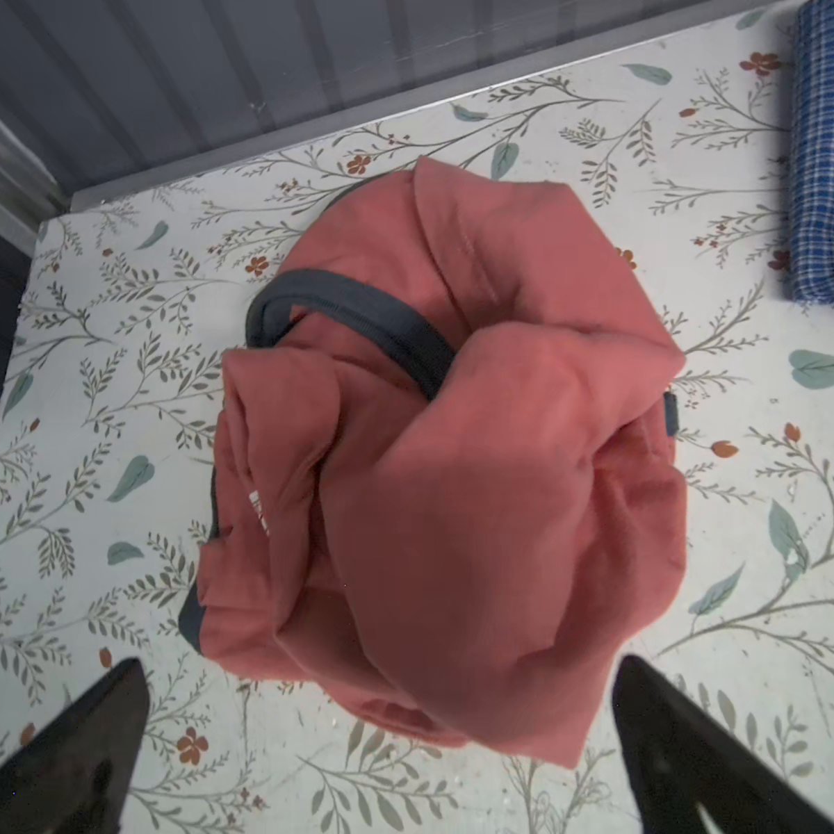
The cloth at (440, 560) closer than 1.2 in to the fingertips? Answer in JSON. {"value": false}
